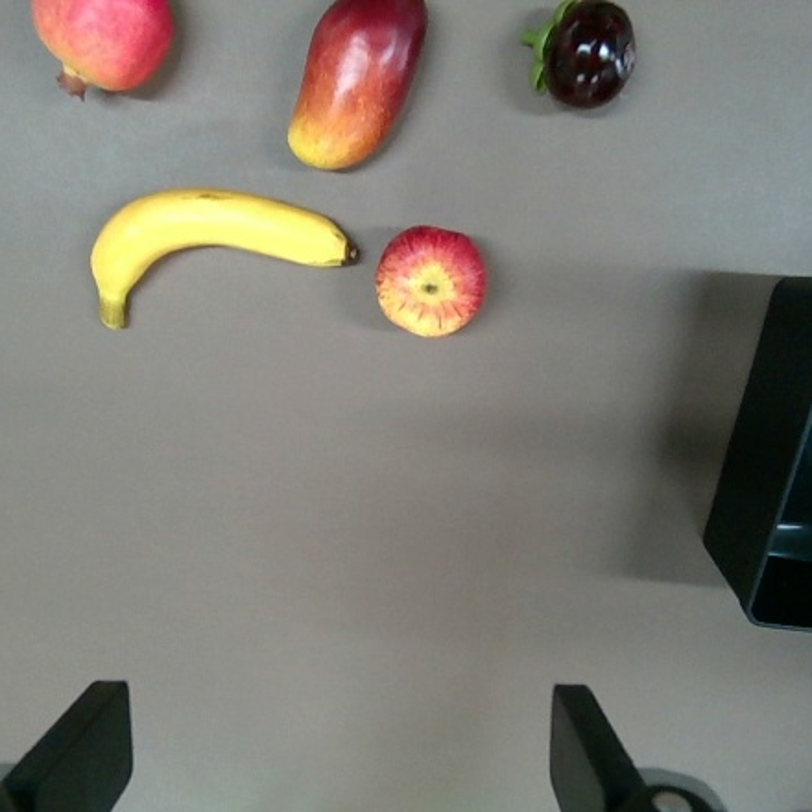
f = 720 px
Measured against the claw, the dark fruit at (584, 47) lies right.
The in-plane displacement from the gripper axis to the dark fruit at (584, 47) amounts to 13.0cm to the right and 28.2cm up.
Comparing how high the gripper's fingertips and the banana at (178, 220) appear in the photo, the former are lower.
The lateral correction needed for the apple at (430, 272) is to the right.
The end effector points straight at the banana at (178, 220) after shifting 13.1cm to the left and 18.9cm up.
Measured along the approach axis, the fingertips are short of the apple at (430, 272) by 31.1cm.
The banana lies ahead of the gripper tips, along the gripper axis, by 33.5cm.
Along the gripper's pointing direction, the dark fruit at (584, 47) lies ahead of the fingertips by 29.1cm.
